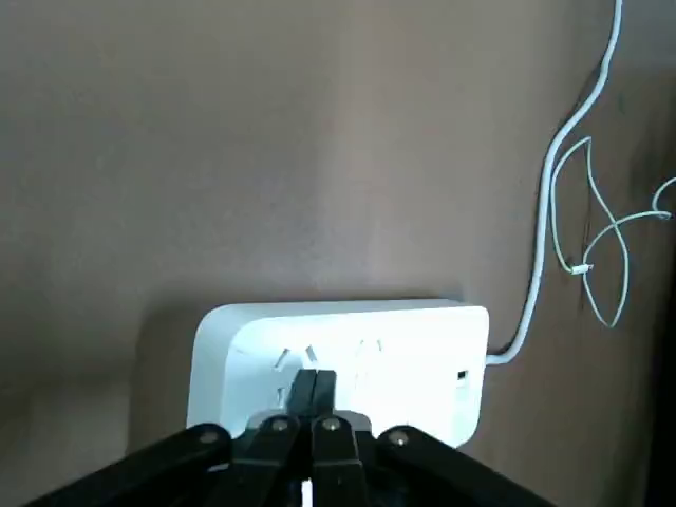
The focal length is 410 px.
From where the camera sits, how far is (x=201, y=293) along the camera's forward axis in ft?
0.52

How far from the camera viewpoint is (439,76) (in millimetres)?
253

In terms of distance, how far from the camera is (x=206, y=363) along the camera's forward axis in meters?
0.14

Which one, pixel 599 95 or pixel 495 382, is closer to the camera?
pixel 495 382

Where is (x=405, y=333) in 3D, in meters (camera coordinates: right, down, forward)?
(0.032, 0.036, 0.201)

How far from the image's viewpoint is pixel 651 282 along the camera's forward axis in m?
0.75

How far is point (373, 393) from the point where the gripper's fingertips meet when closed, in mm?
42

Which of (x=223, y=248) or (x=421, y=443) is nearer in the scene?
(x=421, y=443)

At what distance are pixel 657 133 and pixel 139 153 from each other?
844 millimetres

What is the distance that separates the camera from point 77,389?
13.2cm

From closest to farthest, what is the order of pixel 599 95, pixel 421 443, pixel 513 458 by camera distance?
pixel 421 443 < pixel 513 458 < pixel 599 95

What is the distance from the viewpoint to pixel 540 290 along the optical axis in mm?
389

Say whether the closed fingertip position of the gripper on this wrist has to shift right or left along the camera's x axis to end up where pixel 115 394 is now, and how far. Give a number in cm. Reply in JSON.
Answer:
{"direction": "left", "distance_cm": 6.9}

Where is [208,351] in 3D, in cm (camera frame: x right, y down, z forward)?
(-4.7, 3.3, 14.5)

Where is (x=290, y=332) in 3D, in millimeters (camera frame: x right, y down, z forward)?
(-18, 27, 154)

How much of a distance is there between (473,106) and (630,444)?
2.638ft

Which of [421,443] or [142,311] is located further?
[142,311]

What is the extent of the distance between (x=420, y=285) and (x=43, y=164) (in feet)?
0.66

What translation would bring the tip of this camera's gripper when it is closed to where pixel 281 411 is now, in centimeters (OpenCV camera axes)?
(-0.9, -0.5, -3.3)

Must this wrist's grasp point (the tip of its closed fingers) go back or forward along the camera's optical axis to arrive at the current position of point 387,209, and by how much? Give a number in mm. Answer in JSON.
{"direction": "forward", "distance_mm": 73}

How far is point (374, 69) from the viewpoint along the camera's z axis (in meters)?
0.21

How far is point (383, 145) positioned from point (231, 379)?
147 mm

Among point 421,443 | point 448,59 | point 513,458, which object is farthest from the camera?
point 513,458

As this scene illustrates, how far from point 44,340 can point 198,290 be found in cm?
5.0

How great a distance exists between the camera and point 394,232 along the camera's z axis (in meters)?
0.23

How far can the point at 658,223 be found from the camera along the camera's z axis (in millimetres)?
751

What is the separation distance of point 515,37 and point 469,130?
0.339 feet
